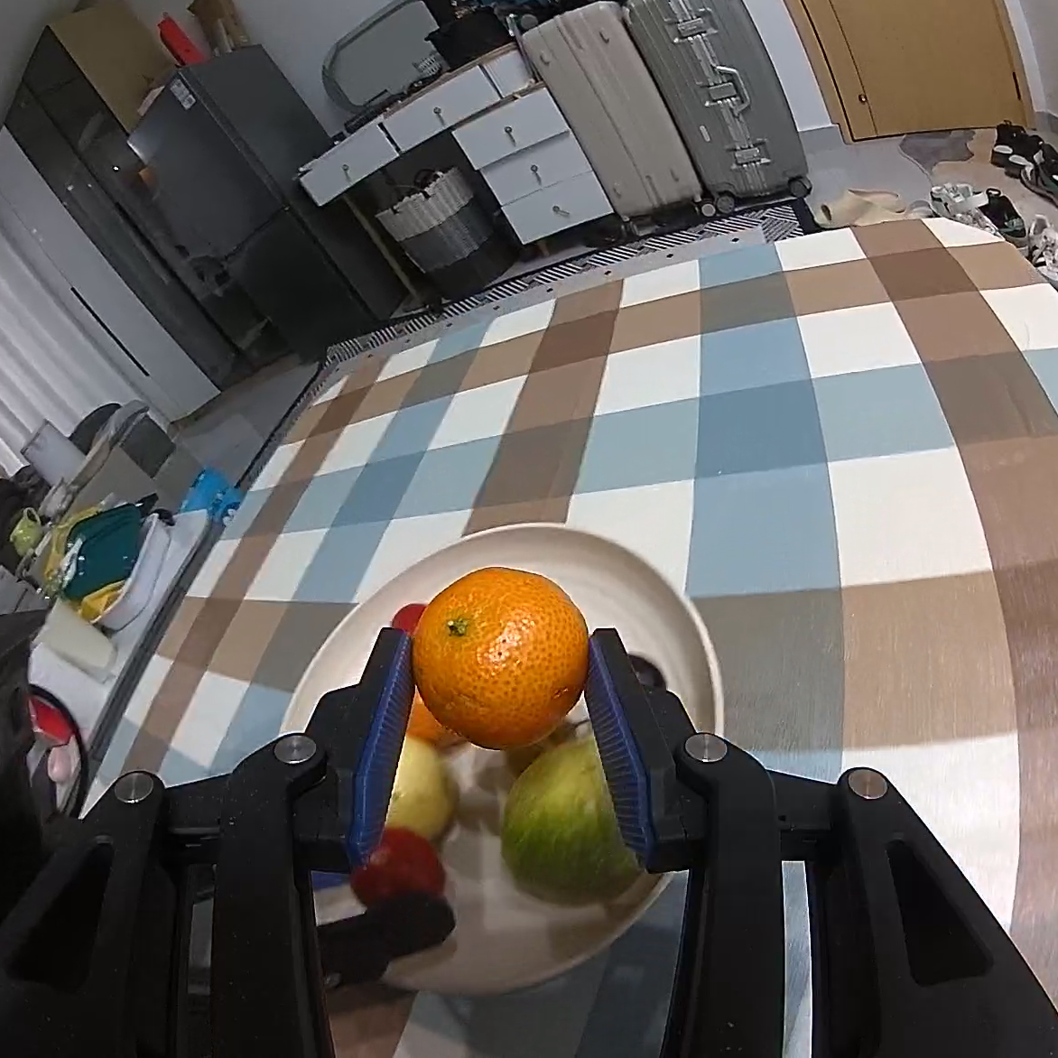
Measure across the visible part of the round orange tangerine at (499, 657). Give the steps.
True span: about 4.3 cm
Endpoints: (499, 567), (499, 750)
Span in the image = 750 - 567 = 183 px
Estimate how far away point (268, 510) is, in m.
0.536
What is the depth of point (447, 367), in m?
0.542
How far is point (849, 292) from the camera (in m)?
0.315
